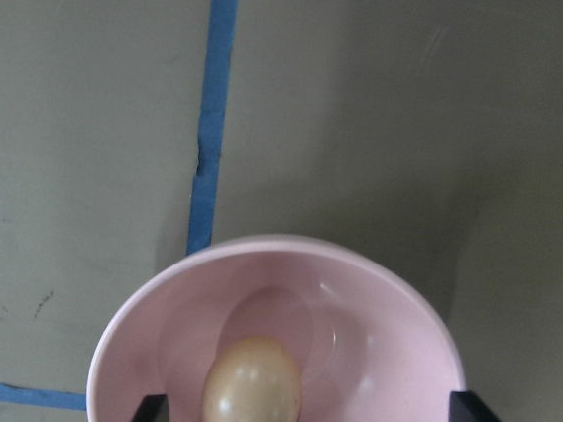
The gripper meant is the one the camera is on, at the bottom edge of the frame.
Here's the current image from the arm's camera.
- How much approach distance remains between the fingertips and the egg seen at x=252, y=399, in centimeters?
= 3.2
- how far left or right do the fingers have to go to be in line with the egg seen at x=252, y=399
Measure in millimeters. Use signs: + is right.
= -20
